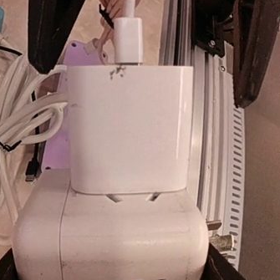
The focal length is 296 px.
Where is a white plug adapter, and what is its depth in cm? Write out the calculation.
Location: (130, 130)
Edge pixels: (130, 65), (130, 193)
Size in the image = 193 - 65 = 128 px
True size ≈ 4.1 cm
Depth = focal length · true size / size in the image = 296 · 4.1 / 128 = 9.5 cm
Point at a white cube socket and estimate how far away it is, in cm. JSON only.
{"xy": [109, 246], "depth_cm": 7.4}
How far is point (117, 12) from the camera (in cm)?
10.5
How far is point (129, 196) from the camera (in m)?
0.09
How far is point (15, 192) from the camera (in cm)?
26.5
